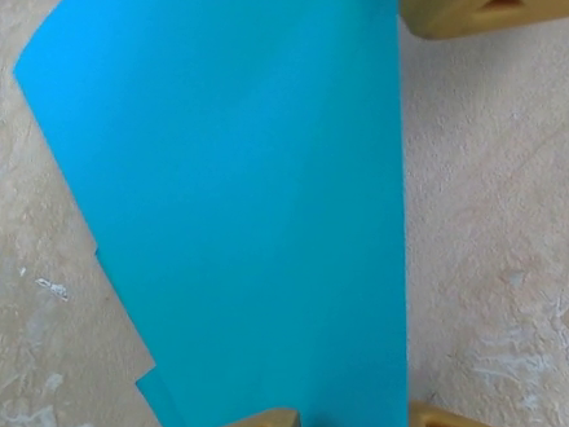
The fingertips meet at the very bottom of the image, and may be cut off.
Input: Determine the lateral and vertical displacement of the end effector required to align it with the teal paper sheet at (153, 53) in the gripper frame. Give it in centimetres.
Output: Left 5.1 centimetres; up 5.8 centimetres.
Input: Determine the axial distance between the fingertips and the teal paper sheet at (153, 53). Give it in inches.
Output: 2.9 inches.
